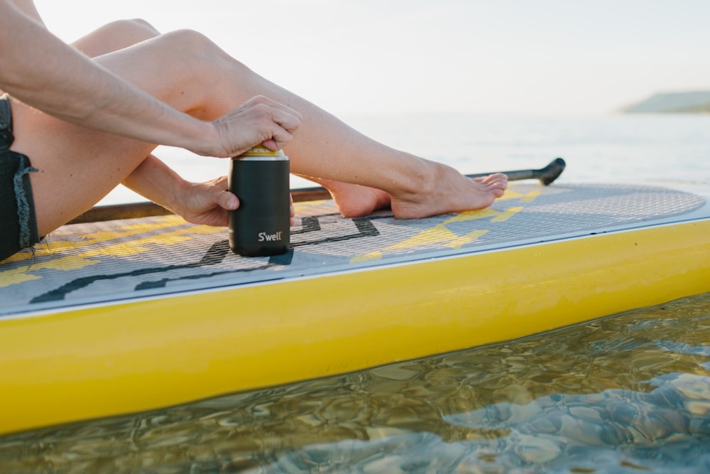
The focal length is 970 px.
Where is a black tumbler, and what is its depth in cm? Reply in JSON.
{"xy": [259, 203], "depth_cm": 144.7}
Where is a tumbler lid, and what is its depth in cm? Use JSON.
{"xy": [263, 152], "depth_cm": 143.5}
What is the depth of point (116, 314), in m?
1.314
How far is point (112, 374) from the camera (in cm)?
130.6
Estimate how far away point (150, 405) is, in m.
1.335
